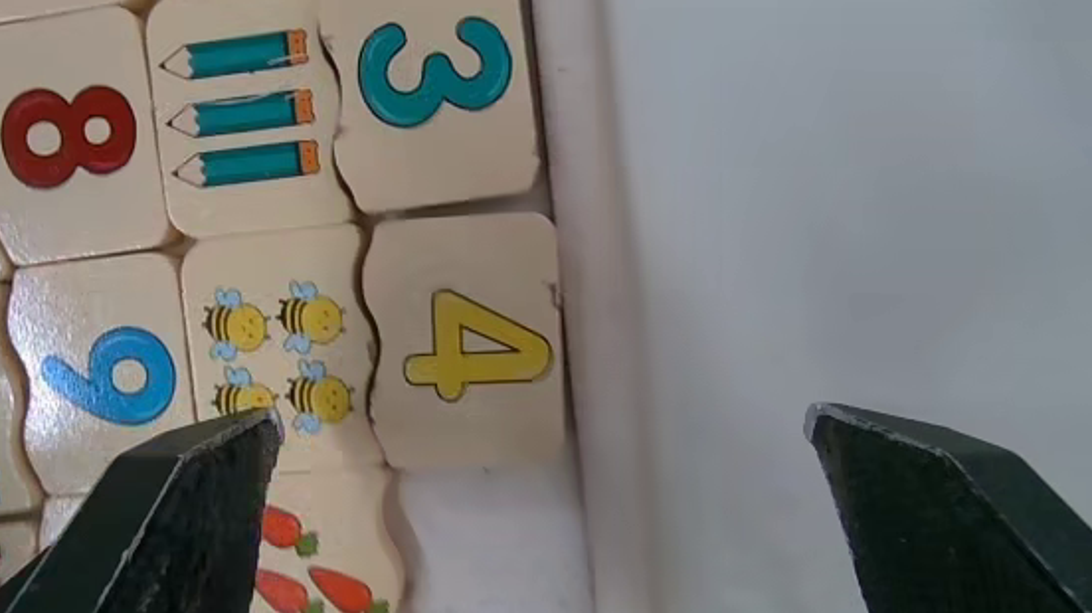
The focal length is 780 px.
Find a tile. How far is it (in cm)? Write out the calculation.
Location: (422, 32)
Endpoints: (343, 85), (527, 62)
Apparent span = √((527 - 343)² + (85 - 62)²) = 185 px
Physical span ≈ 2.6 cm
Depth = focal length · physical span / apparent span = 780 · 2.6 / 185 = 11.0 cm
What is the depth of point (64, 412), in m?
0.119
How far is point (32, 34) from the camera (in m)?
0.114
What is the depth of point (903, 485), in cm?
8.2
